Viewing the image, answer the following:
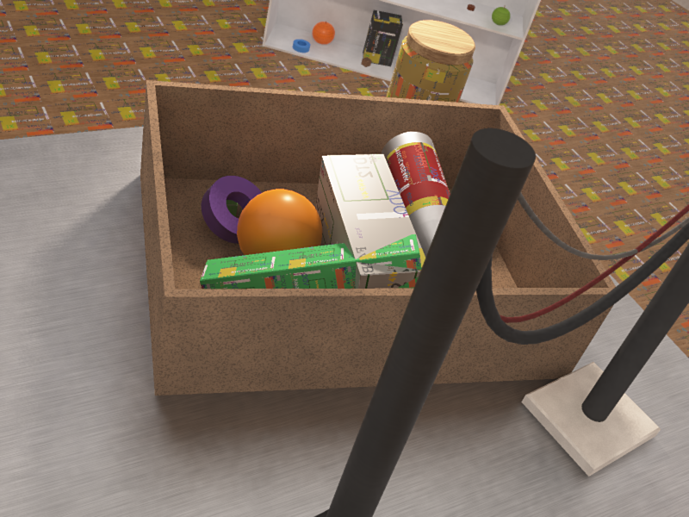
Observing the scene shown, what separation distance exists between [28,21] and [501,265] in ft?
7.189

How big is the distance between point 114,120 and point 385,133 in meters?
1.582

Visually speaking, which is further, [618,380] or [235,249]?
[235,249]

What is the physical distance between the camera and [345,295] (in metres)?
0.656

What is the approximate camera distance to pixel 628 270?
2.324 m

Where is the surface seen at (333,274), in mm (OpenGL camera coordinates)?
(-9, -14, -719)

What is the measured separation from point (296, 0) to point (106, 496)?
2505 mm

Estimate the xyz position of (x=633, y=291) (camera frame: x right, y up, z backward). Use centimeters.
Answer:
(79.6, -9.1, -226.0)

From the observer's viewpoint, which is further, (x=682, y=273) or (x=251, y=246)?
(x=251, y=246)

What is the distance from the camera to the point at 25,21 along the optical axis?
102.23 inches

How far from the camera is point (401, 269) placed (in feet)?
2.344

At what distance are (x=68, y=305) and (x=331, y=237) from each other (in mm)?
252

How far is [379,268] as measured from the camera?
712 millimetres

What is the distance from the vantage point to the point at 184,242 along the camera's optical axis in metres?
0.832

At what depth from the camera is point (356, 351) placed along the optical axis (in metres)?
0.710

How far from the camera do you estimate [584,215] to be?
8.134 ft

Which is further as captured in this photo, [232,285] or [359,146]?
[359,146]

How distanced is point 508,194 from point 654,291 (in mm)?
2074

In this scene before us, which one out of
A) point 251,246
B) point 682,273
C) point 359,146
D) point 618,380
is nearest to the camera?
point 682,273

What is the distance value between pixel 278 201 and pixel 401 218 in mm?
117

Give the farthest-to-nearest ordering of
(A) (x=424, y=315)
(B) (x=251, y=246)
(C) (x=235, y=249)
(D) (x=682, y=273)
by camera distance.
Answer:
1. (C) (x=235, y=249)
2. (B) (x=251, y=246)
3. (D) (x=682, y=273)
4. (A) (x=424, y=315)

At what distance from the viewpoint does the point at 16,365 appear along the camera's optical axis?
684 millimetres

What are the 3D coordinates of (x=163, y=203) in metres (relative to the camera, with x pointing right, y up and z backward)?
(-0.152, 0.046, -0.689)
